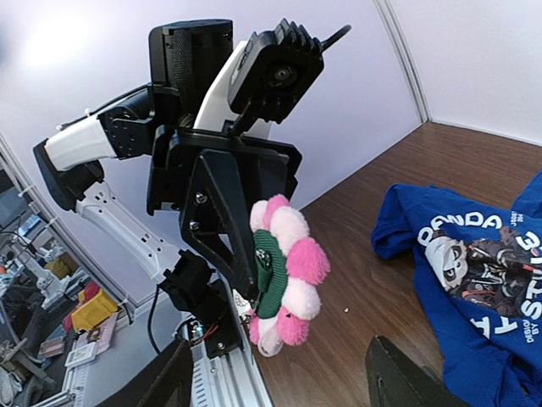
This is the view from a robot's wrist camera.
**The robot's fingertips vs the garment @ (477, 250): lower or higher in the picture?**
lower

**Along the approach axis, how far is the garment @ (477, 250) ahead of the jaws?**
19.8 centimeters

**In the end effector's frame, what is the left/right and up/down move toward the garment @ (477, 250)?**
26.4 centimeters right, 9.7 centimeters down

